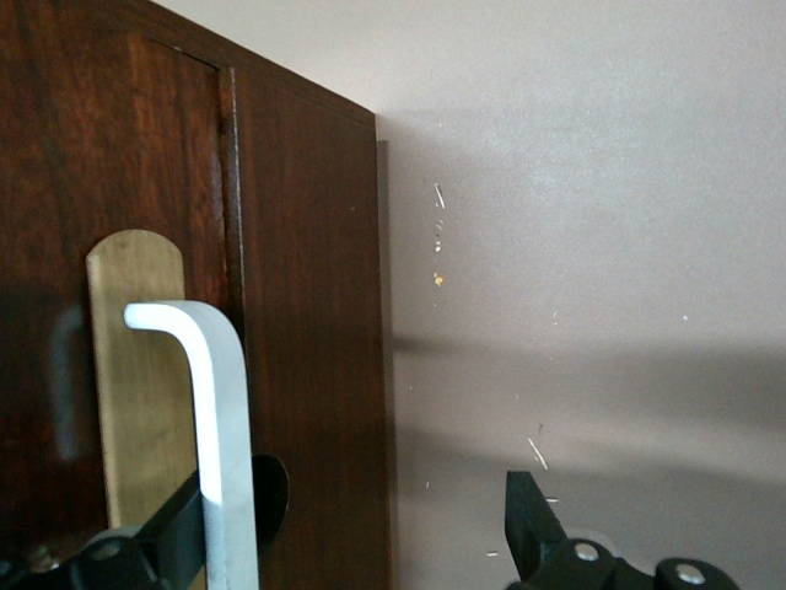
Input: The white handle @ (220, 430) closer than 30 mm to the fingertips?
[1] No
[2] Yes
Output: [1]
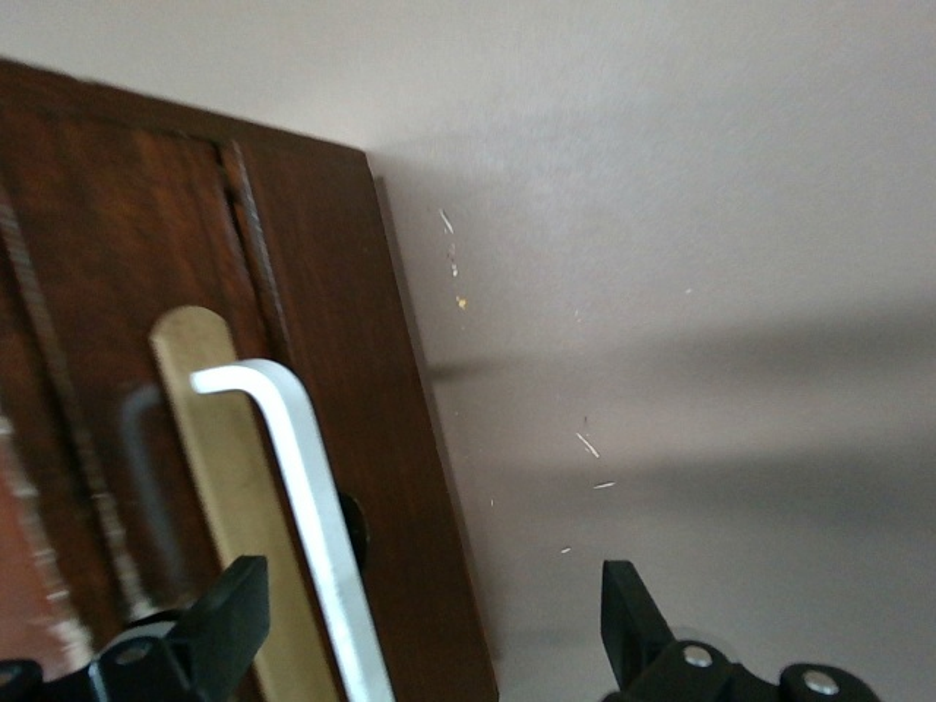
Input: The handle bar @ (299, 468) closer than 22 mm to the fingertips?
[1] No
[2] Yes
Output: [1]
